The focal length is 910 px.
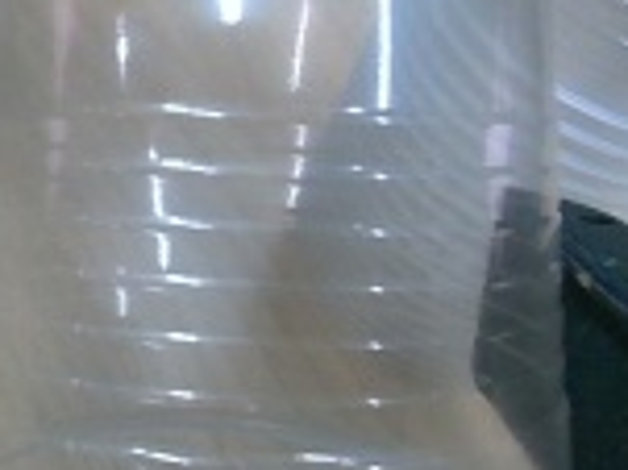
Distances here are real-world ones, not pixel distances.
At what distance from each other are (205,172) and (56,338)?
33 mm

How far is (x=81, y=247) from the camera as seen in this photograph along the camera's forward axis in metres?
0.133

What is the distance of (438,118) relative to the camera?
134 millimetres

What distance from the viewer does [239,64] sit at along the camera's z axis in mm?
137

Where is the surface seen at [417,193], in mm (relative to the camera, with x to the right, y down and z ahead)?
(14, -6, 133)

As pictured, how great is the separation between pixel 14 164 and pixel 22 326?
0.092 feet

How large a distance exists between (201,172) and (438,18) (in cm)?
4.0

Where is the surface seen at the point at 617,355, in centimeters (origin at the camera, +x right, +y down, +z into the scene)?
(2.6, 1.1, 8.8)

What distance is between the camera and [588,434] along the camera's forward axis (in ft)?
0.304

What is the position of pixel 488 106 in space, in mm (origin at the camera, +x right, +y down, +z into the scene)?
(23, -18, 130)

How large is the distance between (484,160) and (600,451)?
5.2cm

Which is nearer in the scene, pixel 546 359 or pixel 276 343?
pixel 546 359

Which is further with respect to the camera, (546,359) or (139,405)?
(139,405)

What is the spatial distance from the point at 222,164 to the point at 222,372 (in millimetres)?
31

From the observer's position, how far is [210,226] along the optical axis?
0.135 metres

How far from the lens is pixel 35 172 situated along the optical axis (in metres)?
0.136

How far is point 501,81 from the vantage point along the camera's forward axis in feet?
0.416

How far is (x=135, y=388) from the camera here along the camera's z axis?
129 mm

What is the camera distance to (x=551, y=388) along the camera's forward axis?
99mm

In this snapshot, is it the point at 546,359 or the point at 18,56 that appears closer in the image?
the point at 546,359
